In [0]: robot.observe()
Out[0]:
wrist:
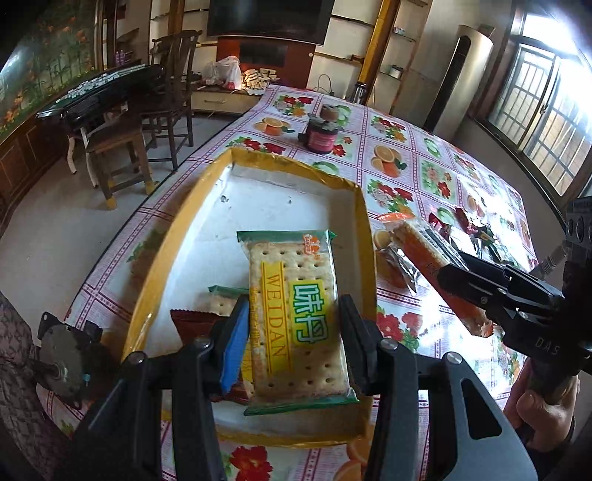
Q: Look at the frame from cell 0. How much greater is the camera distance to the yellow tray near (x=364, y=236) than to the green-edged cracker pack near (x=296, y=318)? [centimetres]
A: roughly 13.9 cm
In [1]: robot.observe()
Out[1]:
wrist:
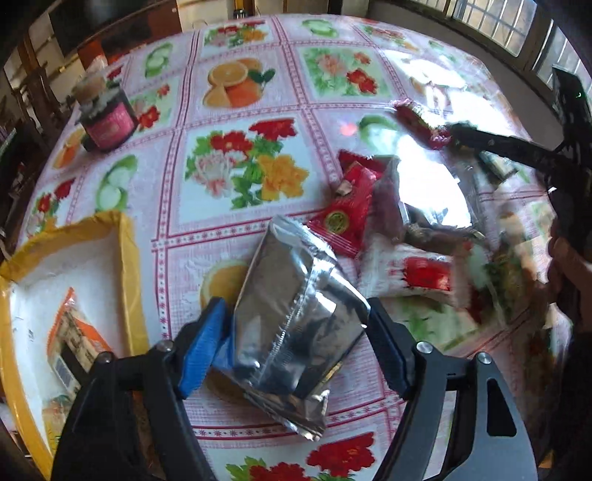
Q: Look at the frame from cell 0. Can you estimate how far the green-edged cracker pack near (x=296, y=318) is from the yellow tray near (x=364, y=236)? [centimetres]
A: roughly 16.5 cm
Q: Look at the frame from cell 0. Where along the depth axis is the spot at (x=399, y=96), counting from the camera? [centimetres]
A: roughly 167.6 cm
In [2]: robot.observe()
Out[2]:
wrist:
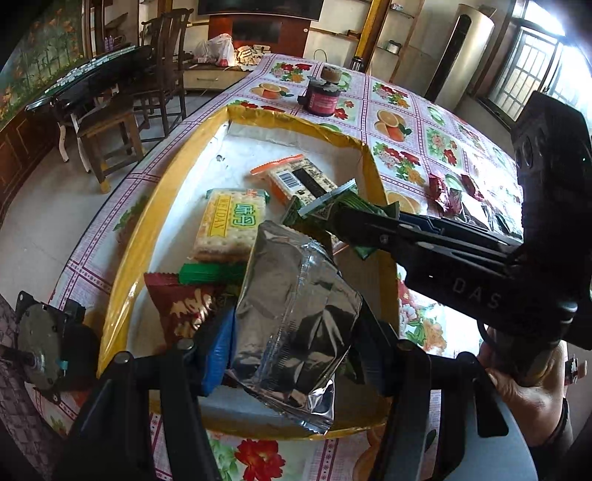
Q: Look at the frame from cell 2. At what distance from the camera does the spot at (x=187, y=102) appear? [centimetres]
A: roughly 162.8 cm
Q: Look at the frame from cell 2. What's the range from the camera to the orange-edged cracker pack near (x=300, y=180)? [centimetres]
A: roughly 21.4 cm
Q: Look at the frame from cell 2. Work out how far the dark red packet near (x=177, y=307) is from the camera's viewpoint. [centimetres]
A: roughly 10.9 cm
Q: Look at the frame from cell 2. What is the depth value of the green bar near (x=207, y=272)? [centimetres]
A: roughly 12.5 cm
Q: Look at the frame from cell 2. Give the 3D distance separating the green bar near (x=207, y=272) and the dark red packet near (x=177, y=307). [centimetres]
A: roughly 2.8 cm
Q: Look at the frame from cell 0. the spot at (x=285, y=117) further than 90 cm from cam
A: no
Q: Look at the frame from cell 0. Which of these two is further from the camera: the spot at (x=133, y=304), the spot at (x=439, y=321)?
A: the spot at (x=439, y=321)
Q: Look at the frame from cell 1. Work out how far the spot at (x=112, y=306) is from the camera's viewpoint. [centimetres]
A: roughly 11.0 cm
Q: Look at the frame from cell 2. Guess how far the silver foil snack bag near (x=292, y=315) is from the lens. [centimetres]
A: roughly 9.9 cm
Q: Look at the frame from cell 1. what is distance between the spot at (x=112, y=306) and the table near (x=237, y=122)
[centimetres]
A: roughly 17.7 cm
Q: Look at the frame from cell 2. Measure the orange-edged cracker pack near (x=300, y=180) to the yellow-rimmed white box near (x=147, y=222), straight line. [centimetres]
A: roughly 14.2 cm
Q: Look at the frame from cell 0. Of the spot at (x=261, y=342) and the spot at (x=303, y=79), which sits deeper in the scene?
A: the spot at (x=303, y=79)
